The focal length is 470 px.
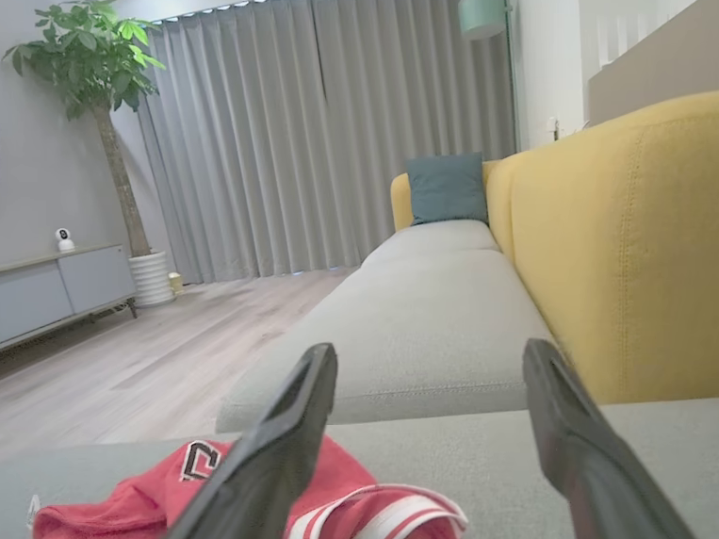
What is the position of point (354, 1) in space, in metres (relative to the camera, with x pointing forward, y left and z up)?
(3.641, 0.021, 1.960)

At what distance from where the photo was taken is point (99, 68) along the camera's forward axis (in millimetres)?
3316

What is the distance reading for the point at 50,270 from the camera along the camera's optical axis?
2.68m

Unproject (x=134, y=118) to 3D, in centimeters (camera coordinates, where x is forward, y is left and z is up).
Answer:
(404.5, 175.7, 117.8)

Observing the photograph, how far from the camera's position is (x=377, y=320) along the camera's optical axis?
0.88 metres

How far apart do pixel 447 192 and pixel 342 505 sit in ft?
8.64

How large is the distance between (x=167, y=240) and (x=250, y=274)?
0.73 meters

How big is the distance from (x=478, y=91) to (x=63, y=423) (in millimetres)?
3279

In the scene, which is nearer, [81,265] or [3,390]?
[3,390]

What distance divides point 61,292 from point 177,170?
1714 millimetres

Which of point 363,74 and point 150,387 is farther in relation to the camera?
point 363,74

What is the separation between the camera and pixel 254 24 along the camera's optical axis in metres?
3.81

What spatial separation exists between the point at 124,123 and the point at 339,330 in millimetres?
3722

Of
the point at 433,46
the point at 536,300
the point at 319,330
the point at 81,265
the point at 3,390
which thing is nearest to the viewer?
the point at 319,330

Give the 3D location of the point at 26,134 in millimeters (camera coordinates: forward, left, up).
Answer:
(3085, 1966, 794)

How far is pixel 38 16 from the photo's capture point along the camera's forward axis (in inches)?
129.06

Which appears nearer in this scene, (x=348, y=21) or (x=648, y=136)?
(x=648, y=136)

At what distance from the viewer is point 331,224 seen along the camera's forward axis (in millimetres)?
3986

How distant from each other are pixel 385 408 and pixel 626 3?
5.577 feet

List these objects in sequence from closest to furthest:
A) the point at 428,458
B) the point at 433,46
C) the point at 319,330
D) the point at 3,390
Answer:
1. the point at 428,458
2. the point at 319,330
3. the point at 3,390
4. the point at 433,46

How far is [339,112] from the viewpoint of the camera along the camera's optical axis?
150.10 inches

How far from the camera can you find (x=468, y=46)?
3530 mm

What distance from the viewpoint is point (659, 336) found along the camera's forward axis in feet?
1.67
